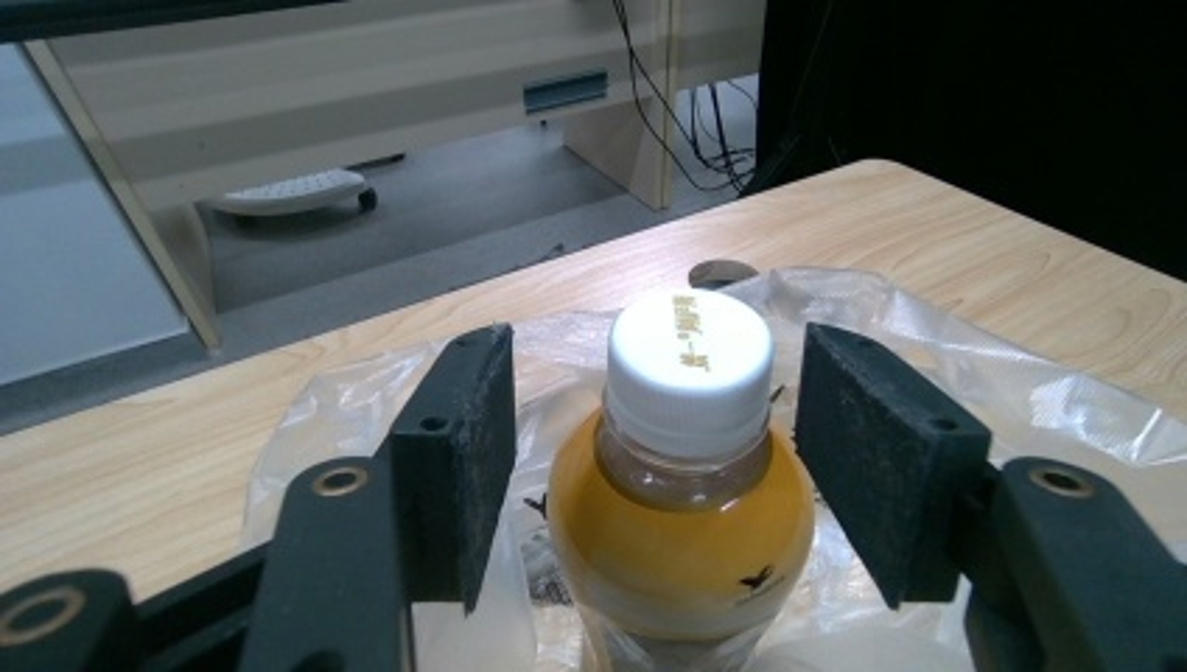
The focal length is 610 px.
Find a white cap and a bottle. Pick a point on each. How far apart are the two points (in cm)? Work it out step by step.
White cap: pixel (690, 337), depth ≈ 10.7 cm
Bottle: pixel (681, 522), depth ≈ 11.3 cm
Offset across the image ≈ 3.4 cm
Depth offset = 11.3 - 10.7 = 0.6 cm
Total distance = sqrt(offset across the image^2 + depth offset^2) = sqrt(3.4^2 + 0.6^2) = 3.5 cm
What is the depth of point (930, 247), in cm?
43.5
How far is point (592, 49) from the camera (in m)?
1.36
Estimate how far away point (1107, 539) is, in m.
0.06
